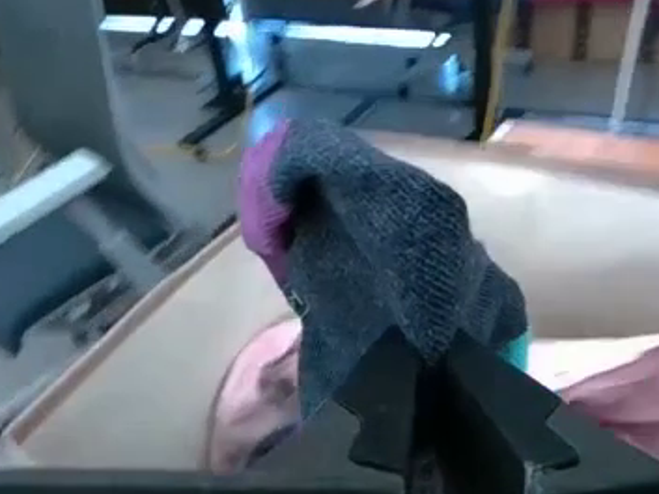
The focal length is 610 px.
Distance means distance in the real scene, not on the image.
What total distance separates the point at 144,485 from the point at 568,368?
32.5 cm

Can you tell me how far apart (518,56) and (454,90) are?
0.624 meters

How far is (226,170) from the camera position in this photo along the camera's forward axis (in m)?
2.569

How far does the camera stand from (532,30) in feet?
10.000

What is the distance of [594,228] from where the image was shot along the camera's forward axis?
0.372 metres

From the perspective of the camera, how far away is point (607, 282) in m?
0.382

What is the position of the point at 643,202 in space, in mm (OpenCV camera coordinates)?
(185, -26, 348)

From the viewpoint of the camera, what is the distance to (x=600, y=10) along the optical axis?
9.276 feet

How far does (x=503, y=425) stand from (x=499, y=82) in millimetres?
2456

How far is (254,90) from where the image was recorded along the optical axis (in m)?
3.109

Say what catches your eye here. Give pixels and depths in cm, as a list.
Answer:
- grey sock (383, 263): 9.7 cm

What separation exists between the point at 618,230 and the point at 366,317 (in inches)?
12.16

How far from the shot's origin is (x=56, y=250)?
127.4 cm

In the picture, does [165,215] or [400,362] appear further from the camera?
[165,215]

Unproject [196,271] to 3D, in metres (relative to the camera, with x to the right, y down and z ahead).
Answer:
(-0.075, 0.014, 0.345)

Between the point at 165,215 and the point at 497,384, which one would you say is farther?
the point at 165,215

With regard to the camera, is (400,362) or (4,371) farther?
(4,371)

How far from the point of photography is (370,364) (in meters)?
0.086
